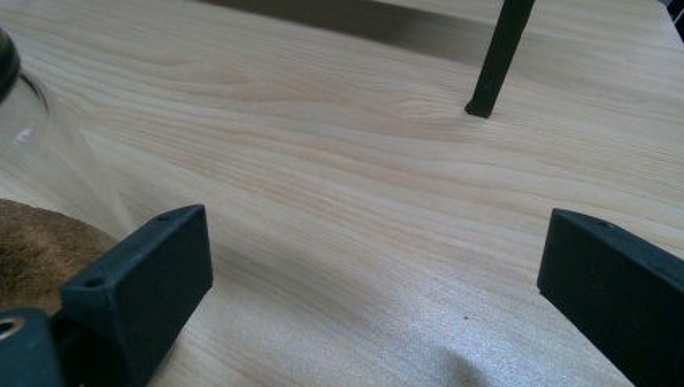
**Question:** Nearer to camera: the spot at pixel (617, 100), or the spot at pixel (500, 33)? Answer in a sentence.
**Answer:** That would be the spot at pixel (500, 33).

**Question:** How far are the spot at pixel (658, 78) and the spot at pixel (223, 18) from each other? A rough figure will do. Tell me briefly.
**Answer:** approx 339 mm

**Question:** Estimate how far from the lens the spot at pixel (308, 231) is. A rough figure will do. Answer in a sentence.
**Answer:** That's 152 mm.

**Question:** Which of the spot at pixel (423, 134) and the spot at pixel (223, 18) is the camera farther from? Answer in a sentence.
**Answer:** The spot at pixel (223, 18) is farther.

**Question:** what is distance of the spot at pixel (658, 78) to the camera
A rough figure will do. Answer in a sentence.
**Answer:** I'd estimate 245 mm.

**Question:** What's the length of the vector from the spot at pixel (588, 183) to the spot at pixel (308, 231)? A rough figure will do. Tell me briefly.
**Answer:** About 141 mm apart.

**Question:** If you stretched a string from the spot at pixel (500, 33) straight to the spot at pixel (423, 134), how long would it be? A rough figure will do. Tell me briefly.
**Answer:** approx 62 mm

